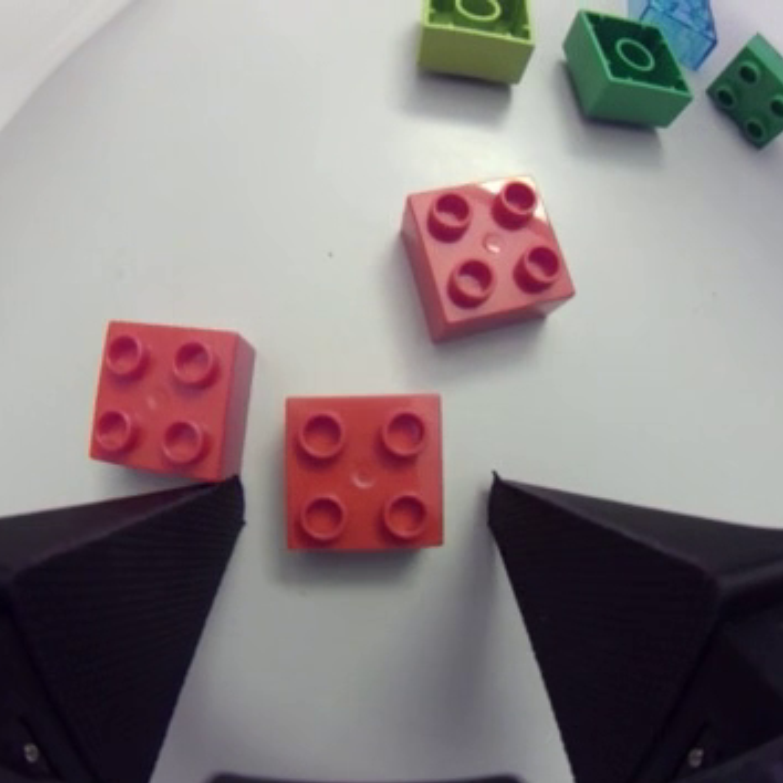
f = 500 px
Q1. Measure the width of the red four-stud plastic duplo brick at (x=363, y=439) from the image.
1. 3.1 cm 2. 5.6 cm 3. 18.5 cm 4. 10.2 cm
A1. 1

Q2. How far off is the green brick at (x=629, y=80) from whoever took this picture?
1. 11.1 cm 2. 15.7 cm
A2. 1

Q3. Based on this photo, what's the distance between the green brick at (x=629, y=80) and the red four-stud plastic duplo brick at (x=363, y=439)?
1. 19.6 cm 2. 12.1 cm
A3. 2

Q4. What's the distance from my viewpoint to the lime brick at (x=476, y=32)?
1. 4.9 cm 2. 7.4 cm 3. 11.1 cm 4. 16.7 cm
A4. 3

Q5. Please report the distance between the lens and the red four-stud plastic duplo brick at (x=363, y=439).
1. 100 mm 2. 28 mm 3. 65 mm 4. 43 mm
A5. 1

